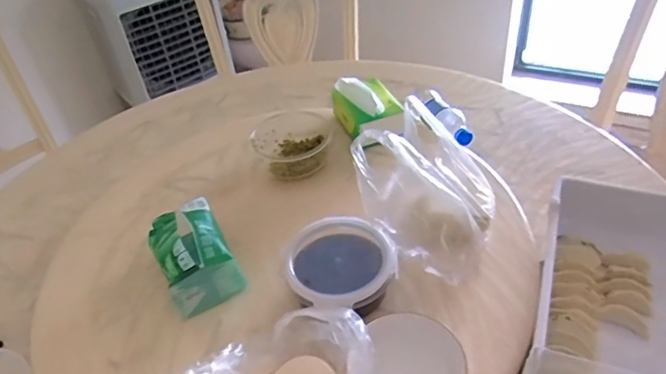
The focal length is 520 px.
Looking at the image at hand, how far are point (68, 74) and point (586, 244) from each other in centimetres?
208.1

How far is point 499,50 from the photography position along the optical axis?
248.6 cm

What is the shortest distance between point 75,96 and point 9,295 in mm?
1561

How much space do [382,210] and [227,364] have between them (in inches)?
10.43

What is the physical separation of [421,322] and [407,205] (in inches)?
6.03

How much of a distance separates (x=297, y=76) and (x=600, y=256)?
2.890 ft

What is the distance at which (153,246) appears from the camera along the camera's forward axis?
75.9 cm

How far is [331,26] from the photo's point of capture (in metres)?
1.633

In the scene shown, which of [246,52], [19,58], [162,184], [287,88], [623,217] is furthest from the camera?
[246,52]

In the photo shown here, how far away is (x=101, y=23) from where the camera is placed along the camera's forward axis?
6.378 ft

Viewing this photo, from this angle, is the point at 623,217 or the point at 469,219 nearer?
the point at 469,219

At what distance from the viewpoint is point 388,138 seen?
0.660 meters

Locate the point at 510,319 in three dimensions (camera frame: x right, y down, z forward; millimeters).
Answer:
(229, 171, 678)

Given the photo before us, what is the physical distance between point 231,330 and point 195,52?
5.646 ft

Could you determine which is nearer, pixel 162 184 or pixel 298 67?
pixel 162 184

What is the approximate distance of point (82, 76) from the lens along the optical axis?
7.236ft

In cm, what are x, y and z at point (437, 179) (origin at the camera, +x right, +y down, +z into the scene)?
(13.5, -1.0, 67.5)

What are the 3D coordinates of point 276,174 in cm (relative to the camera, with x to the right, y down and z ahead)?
(-9.7, -2.2, 90.2)

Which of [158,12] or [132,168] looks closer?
[132,168]

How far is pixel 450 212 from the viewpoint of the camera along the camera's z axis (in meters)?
0.676

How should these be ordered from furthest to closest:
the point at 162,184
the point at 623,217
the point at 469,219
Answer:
the point at 162,184
the point at 623,217
the point at 469,219

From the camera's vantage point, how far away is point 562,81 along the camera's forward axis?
8.146 feet

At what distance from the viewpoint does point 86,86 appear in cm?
222.9
